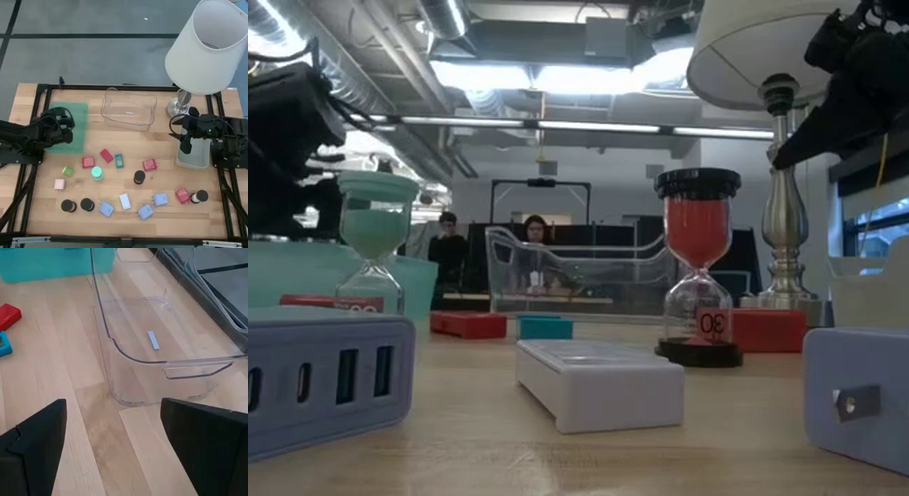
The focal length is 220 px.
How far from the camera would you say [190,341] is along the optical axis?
396 mm

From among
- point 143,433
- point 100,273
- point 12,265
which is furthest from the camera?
point 100,273

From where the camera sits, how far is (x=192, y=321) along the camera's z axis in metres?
0.429

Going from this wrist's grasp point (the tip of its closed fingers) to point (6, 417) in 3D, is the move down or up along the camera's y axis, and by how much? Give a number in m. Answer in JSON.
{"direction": "down", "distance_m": 0.039}

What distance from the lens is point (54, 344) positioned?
347mm

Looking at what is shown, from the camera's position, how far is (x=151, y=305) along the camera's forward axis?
1.447ft

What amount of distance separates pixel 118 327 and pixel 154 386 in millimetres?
126

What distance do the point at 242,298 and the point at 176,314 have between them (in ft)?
6.355

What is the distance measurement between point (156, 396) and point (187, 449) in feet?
0.771

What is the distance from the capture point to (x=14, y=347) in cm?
33.0

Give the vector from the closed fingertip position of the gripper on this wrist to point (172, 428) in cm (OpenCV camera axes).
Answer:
(2.4, 0.6, -1.2)

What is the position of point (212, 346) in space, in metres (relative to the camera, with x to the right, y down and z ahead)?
(0.146, -0.042, 0.396)

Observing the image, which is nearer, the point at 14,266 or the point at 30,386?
the point at 30,386

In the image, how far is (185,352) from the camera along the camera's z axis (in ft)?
1.243

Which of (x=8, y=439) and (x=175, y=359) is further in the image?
(x=175, y=359)

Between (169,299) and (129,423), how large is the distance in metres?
0.284

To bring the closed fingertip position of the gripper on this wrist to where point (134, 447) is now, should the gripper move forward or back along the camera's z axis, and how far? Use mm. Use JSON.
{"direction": "forward", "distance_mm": 163}

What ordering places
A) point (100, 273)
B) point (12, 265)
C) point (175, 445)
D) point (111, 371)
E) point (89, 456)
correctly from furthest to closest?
point (100, 273) > point (12, 265) > point (111, 371) > point (89, 456) > point (175, 445)

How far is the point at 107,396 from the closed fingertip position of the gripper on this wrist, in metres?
0.199

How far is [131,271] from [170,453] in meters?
0.396

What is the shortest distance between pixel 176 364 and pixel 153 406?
0.103 metres

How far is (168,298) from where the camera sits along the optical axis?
462 millimetres

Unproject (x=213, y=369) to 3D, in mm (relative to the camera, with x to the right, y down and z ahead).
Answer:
(96, -3, 257)

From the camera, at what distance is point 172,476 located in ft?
0.858

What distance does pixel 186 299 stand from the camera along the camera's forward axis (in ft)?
1.536

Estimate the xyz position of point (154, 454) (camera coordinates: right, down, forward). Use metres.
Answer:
(0.035, 0.098, 0.272)
